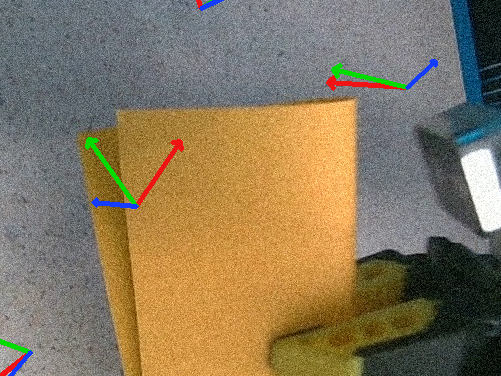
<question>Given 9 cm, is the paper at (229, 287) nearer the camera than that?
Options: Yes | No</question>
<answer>No</answer>
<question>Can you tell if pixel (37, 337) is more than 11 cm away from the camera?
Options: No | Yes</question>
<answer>Yes</answer>
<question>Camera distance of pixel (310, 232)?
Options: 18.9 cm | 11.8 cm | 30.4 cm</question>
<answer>18.9 cm</answer>
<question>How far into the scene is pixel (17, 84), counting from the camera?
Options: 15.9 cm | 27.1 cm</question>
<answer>27.1 cm</answer>
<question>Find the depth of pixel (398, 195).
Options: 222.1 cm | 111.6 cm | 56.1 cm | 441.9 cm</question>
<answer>56.1 cm</answer>
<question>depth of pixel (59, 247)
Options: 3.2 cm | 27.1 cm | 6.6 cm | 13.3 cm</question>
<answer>27.1 cm</answer>
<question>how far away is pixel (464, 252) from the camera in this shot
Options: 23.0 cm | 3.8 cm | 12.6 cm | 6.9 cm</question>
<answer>23.0 cm</answer>
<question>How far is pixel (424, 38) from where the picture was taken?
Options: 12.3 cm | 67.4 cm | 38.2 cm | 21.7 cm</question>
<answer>67.4 cm</answer>
